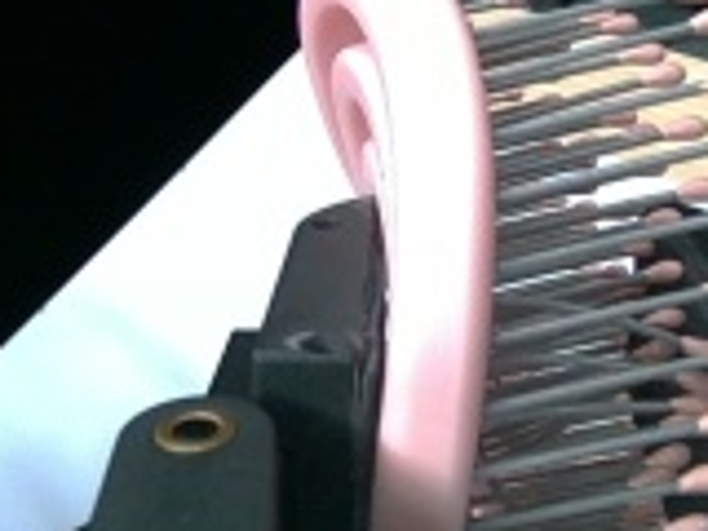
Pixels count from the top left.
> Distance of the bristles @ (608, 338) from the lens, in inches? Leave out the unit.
3.4
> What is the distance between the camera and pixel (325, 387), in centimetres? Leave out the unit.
7.7
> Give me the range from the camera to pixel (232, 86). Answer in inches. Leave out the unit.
52.8
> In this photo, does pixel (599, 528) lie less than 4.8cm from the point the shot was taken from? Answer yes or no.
No.
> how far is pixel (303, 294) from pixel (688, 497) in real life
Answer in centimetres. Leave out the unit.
3.8
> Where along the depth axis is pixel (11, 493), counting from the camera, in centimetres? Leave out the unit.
52.6
